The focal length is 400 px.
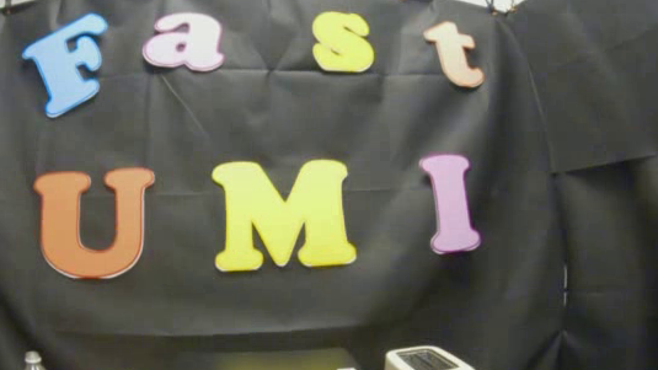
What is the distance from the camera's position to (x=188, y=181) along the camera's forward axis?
3.109ft

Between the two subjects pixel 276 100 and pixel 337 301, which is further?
pixel 276 100

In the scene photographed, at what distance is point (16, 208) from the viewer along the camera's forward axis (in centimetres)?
78.7

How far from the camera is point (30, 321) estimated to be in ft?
2.367

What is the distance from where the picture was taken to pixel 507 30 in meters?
1.394

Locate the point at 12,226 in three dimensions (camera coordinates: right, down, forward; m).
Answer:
(-0.772, 0.095, 0.767)

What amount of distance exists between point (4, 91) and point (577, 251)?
180.2cm

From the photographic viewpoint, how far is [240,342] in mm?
847

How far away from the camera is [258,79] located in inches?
42.48

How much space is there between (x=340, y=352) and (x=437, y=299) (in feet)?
1.413

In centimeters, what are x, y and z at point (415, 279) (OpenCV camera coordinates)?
(22.9, 26.9, 99.7)

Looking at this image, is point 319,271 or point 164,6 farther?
point 164,6

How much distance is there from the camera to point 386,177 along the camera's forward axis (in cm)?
108.5

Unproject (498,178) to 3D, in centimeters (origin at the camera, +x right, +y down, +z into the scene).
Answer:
(52.9, -3.7, 117.4)

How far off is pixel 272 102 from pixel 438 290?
72.8 centimetres

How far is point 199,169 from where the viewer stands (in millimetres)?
966

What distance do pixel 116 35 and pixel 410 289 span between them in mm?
1174

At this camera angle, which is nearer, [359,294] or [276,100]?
[359,294]

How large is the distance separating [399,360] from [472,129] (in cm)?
81.4

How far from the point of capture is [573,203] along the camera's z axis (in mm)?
1127

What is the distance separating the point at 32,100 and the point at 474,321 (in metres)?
1.445
